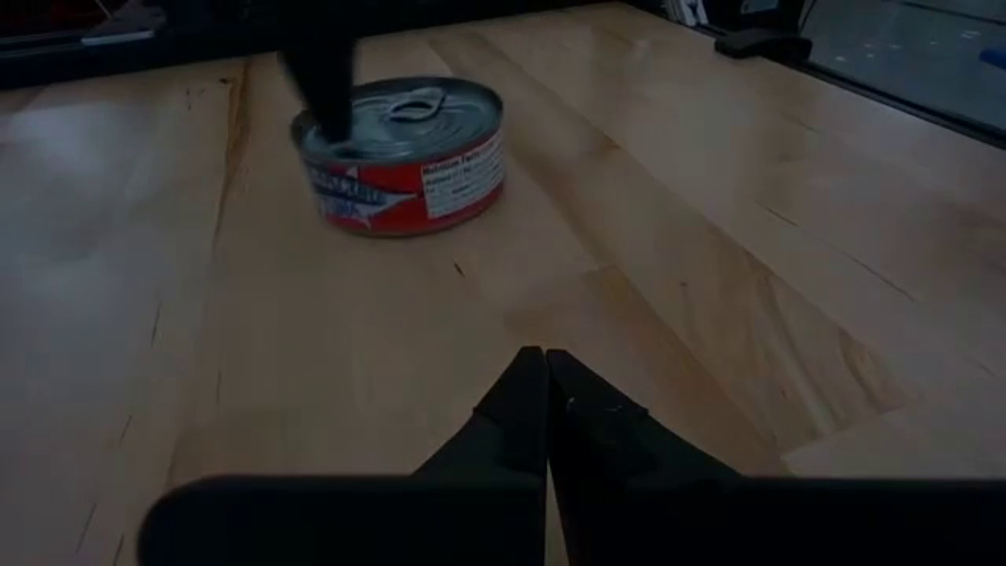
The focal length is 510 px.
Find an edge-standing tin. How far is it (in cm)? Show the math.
Location: (406, 180)
Opposite edges: (301, 159), (504, 153)
Size in pixels = √((504 - 301)² + (159 - 153)²) = 203 px
Physical size ≈ 7.7 cm
Distance = focal length · physical size / size in pixels = 510 · 7.7 / 203 = 19.3 cm
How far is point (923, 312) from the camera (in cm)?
15.2
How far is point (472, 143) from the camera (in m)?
0.186
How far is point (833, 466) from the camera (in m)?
0.116
